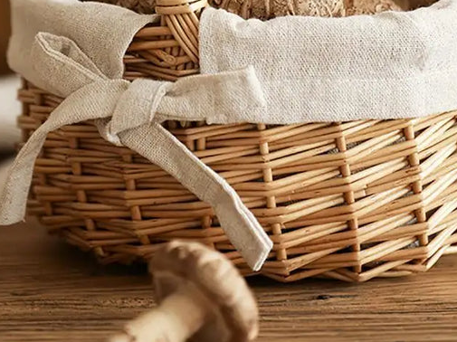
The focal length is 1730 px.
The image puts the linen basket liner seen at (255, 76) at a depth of 25.1 in.
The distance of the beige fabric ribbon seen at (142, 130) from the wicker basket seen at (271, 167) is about 2.0 in.
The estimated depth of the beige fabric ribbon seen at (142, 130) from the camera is 25.5 in.
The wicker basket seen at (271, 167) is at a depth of 25.5 in.
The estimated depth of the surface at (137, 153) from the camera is 26.1 in.
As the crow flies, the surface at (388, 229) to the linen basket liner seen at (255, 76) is 3.4 in.
